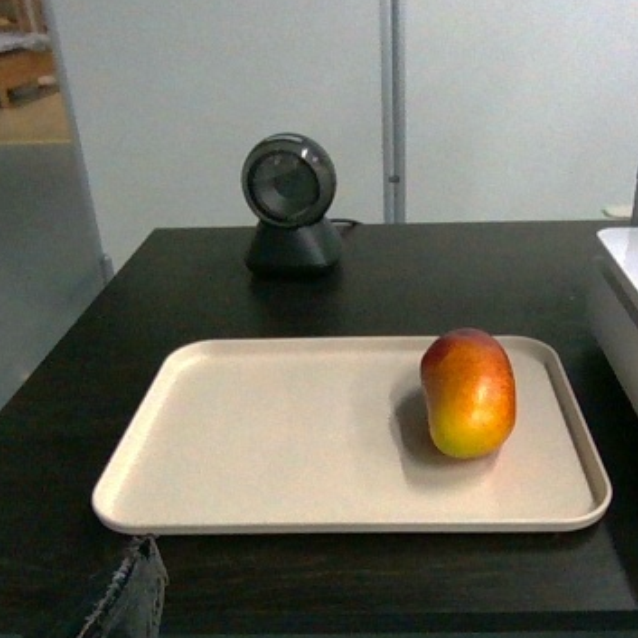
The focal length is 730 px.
Question: For alignment with the beige tray located at (255, 432), would you move the gripper left or right?
Answer: left

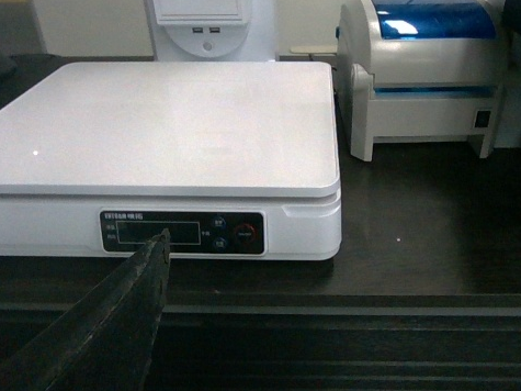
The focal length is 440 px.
Question: For alignment with the white printer located at (421, 54), would you move the gripper left or right?
Answer: right

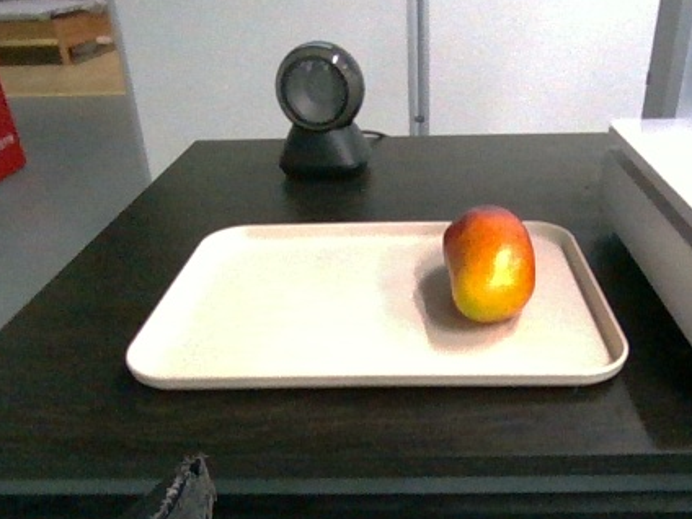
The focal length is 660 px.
Question: For alignment with the mango located at (487, 247), would you move the gripper left or right?
Answer: right

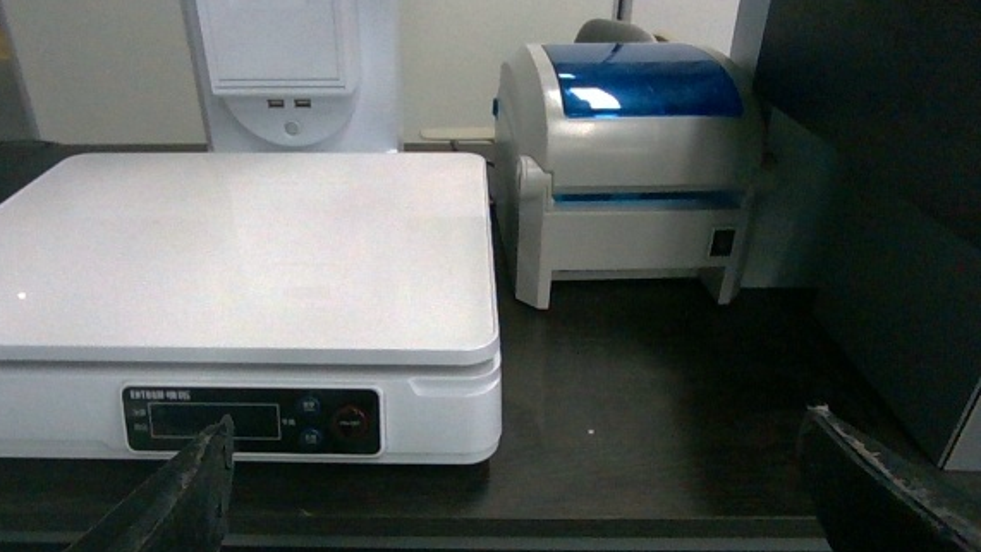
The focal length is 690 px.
Question: For alignment with the white printer located at (627, 141), would you move the gripper left or right?
Answer: right

